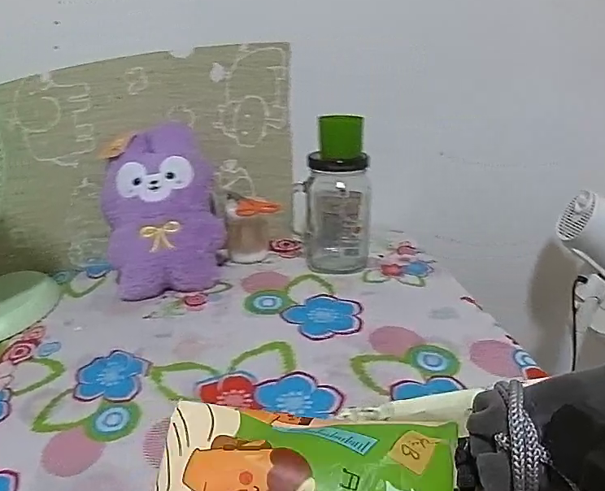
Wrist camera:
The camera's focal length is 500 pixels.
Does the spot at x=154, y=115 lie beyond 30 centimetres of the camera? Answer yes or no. yes
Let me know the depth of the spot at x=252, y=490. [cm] 9.5 centimetres
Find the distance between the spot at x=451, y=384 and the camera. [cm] 39.6 centimetres
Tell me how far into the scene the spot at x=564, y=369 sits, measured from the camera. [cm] 95.6 centimetres
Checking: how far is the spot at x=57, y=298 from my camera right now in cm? 56.7 centimetres
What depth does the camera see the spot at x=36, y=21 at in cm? 54.4 centimetres
